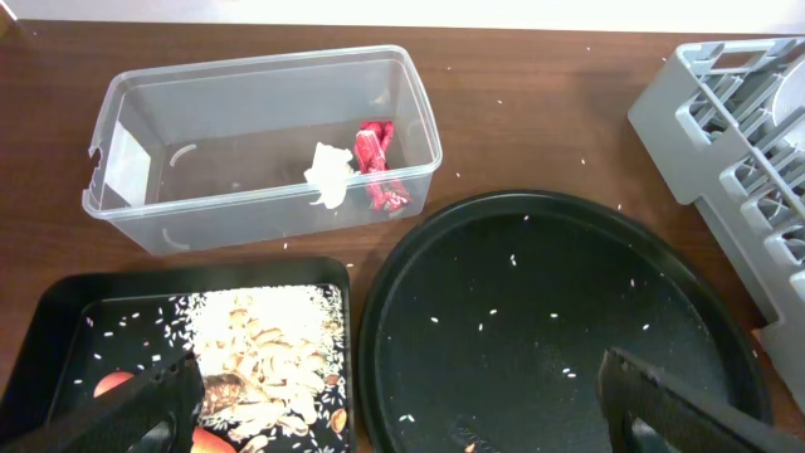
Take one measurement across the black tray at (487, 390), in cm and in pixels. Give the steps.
Actual size ≈ 35.6 cm
Edges: (363, 323), (733, 319)
Size in the image = sqrt((733 - 363)^2 + (323 - 319)^2) = 370 px
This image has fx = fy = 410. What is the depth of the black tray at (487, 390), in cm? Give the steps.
Depth = focal length * actual size / size in the image = 410 * 35.6 / 370 = 39.4 cm
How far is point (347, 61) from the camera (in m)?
0.458
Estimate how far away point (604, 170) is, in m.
0.509
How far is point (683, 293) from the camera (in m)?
0.419
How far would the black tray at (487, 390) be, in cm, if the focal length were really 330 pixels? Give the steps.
Depth = focal length * actual size / size in the image = 330 * 35.6 / 370 = 31.8 cm
